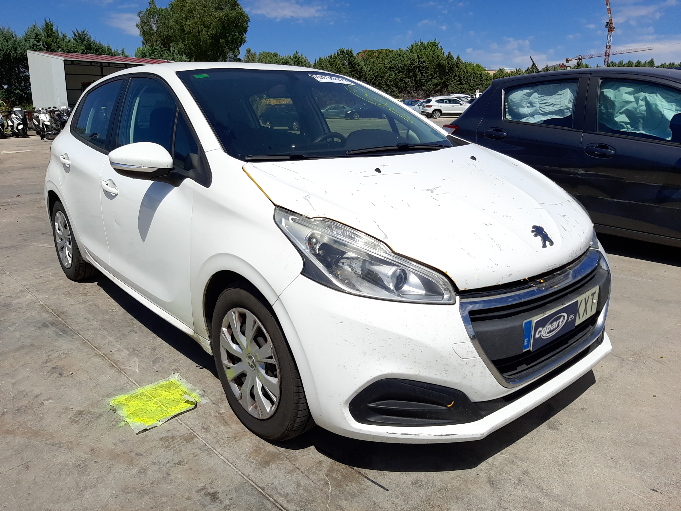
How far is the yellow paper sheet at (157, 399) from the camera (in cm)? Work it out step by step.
Edge pixels: (123, 420), (199, 390)
True size ≈ 34.9 cm
Apparent size = sqrt((199 - 123)^2 + (420 - 390)^2) = 82 px
Focal length ≈ 510 px
Distance = focal length * true size / apparent size = 510 * 34.9 / 82 = 217.1 cm
